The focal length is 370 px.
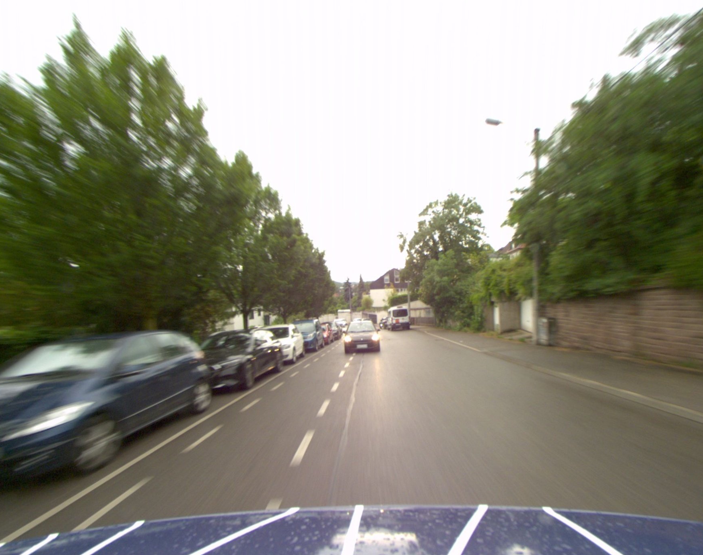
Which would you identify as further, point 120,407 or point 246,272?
point 246,272

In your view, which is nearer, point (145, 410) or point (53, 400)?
point (53, 400)

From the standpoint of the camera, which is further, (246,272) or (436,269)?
(436,269)

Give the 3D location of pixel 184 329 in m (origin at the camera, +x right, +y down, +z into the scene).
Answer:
(-8.45, 2.70, 18.66)

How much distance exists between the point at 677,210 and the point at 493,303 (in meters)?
14.7

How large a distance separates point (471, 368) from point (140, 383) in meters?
8.49

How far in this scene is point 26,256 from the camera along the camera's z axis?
22.9 ft

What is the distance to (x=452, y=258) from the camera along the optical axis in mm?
30227

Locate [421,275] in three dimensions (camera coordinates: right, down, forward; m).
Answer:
(6.95, -0.11, 36.05)

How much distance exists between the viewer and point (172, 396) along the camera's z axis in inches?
224

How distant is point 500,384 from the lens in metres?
7.95

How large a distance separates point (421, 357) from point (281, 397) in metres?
6.98

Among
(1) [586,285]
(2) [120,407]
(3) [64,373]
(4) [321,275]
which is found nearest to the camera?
(2) [120,407]

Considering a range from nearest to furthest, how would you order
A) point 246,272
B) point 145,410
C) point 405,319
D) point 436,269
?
point 145,410, point 246,272, point 436,269, point 405,319

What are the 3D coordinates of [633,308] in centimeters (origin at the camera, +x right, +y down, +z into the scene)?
(746, 83, 946)

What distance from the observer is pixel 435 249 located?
112 feet

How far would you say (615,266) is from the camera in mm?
10088

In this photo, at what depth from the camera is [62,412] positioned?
155 inches

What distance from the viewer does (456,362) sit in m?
11.7

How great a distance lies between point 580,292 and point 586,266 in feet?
2.76

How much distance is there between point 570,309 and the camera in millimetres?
12592

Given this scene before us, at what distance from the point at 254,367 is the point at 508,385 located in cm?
619

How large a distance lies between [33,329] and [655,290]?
16.6m
